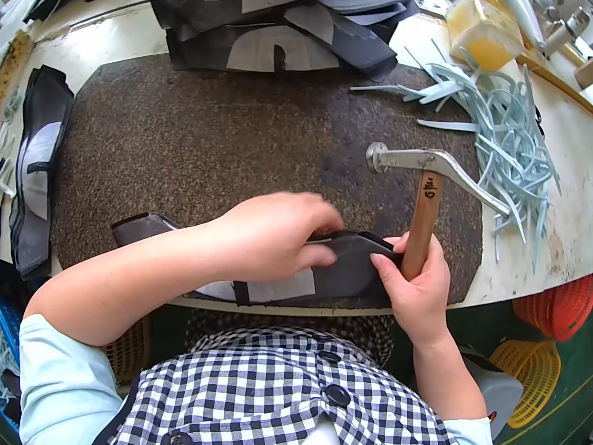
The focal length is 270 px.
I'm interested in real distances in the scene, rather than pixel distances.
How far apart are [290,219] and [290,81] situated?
8.42 inches

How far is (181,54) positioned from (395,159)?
0.32m

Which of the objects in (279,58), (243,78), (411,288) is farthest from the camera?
(243,78)

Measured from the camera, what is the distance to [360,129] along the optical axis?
0.32m

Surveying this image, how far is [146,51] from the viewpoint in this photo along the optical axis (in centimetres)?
33.5

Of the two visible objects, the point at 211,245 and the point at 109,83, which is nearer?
the point at 211,245

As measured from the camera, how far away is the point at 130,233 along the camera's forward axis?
270 millimetres

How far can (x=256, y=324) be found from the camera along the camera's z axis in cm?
33.1

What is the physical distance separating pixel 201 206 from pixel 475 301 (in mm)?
413

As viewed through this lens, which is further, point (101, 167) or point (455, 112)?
point (455, 112)

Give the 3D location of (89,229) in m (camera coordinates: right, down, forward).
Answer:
(-0.283, 0.013, 0.293)

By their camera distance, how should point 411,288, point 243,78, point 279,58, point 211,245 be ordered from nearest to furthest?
point 211,245 → point 411,288 → point 279,58 → point 243,78

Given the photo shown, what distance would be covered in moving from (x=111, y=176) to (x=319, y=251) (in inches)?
11.37

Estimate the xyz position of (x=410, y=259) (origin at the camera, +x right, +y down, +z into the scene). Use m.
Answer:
(0.116, 0.039, 0.259)

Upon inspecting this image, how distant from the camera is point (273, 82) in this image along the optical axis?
32.2cm

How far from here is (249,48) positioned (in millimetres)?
285

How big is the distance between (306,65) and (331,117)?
76 mm

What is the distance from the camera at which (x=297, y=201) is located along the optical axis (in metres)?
0.23

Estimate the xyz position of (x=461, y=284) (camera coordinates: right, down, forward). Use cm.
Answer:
(22.7, 8.7, 31.7)

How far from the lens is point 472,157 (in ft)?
1.09

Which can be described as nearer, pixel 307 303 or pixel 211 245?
pixel 211 245

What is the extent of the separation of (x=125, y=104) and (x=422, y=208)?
40.5cm

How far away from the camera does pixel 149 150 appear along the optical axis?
306 millimetres
